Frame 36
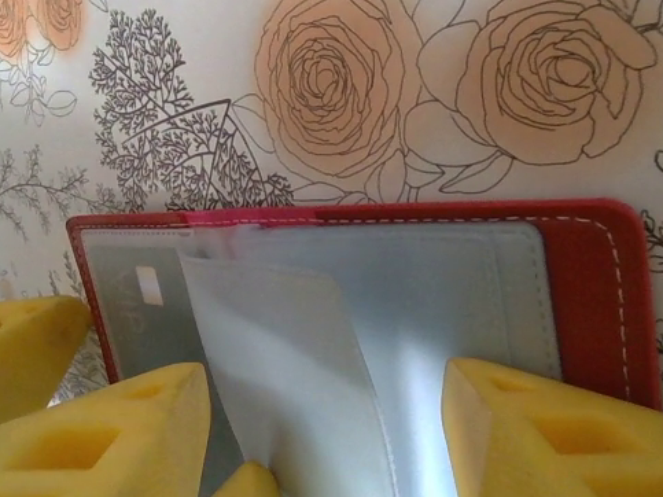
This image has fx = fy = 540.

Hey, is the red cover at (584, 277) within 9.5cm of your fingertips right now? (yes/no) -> yes
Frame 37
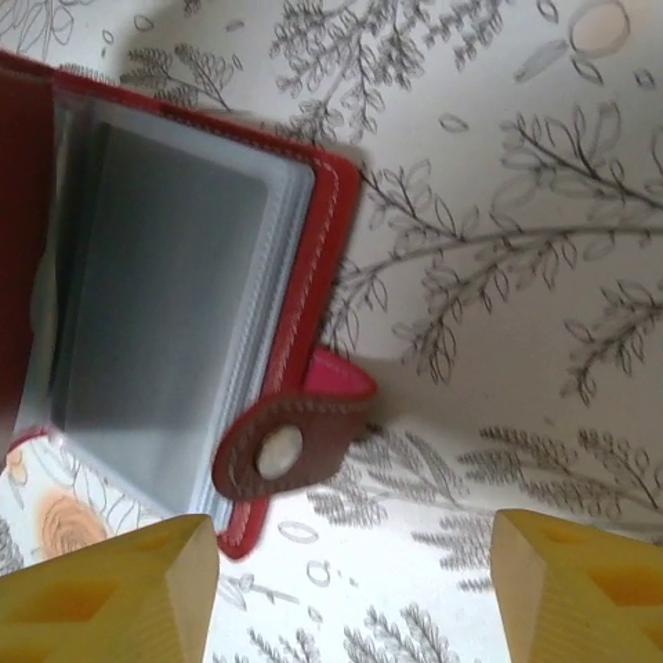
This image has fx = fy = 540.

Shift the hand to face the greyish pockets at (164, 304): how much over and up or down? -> 4.4cm to the left, 2.4cm up
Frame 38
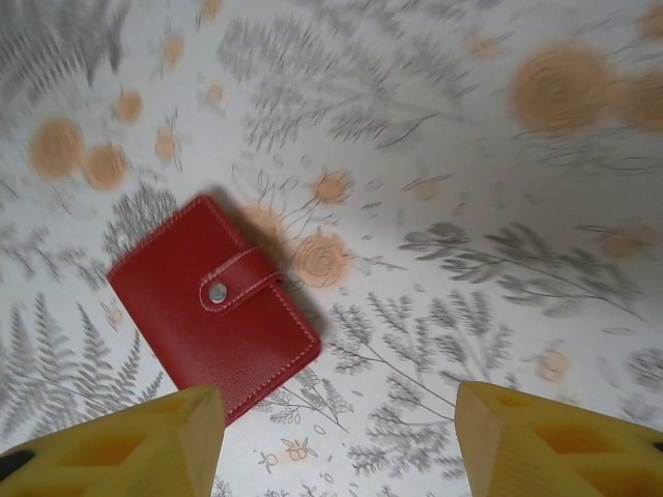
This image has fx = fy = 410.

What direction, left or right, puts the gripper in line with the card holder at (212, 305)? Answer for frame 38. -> left
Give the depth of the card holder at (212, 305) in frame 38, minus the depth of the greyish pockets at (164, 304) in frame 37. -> 7.3cm
